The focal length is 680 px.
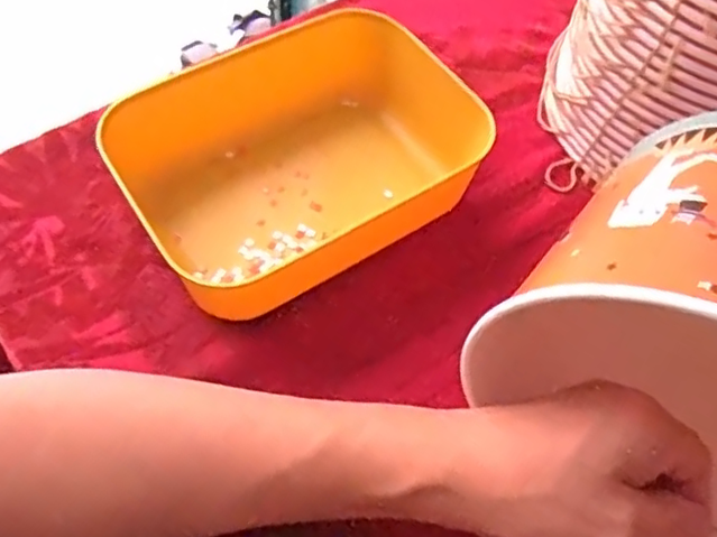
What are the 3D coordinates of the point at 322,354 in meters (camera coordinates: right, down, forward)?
(-0.021, 0.049, 0.387)

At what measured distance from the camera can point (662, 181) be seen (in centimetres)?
26.5

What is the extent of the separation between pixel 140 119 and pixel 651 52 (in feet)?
0.891

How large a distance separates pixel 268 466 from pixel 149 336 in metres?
0.131

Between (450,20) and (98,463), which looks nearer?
(98,463)

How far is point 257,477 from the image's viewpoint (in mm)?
259

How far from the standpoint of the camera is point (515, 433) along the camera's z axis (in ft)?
0.858

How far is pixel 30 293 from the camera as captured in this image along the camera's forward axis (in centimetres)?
36.9

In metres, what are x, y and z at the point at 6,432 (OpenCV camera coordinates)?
(-0.138, 0.064, 0.265)

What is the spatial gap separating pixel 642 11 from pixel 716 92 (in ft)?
0.183

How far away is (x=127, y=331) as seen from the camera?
35.9 cm

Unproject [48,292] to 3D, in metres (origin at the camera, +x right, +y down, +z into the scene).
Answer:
(-0.169, 0.013, 0.368)

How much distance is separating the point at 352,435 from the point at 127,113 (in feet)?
0.726

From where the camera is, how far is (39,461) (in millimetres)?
264

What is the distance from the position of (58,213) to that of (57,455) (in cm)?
18.0

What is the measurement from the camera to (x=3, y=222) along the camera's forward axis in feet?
1.284

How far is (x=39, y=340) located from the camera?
35.5 cm

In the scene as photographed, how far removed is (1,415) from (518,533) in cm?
20.3

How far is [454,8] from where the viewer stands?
0.503 meters

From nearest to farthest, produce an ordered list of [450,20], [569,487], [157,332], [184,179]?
1. [569,487]
2. [157,332]
3. [184,179]
4. [450,20]

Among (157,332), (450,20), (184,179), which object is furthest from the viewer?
(450,20)

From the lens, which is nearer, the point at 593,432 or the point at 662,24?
the point at 593,432

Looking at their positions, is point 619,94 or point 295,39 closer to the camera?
point 619,94
